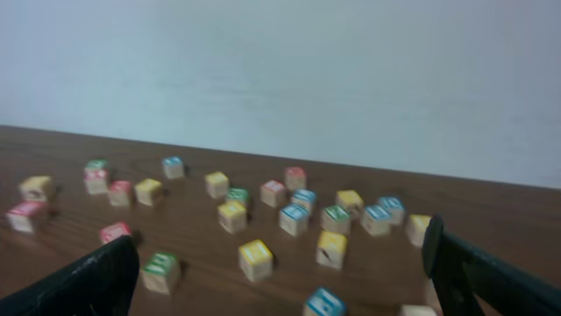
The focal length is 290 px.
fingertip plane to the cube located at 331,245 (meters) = 0.208
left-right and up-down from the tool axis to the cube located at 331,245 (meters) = right 0.067, down 0.179
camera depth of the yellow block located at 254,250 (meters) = 0.348
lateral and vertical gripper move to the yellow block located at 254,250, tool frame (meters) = left 0.030, down 0.178
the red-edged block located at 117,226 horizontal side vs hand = left
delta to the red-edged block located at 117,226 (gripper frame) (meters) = left 0.216, down 0.172, forward 0.232
